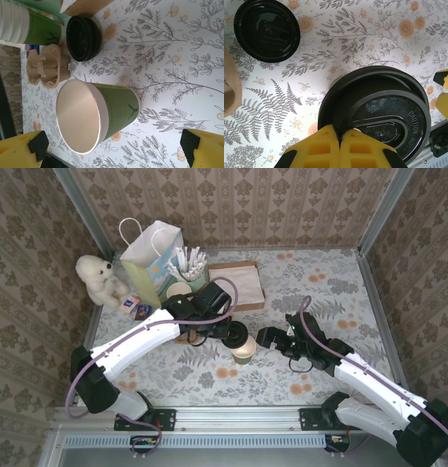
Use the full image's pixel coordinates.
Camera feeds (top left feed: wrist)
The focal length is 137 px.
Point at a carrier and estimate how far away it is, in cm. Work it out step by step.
Location: (49, 66)
Edge pixels: (48, 45), (48, 88)
Span in the image = 88 - 45 = 43 px
Real span ≈ 10.7 cm
Depth = focal length * real span / span in the image = 137 * 10.7 / 43 = 34.1 cm
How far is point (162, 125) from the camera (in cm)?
20.5
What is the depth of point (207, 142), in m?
0.070
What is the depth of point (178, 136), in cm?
19.0
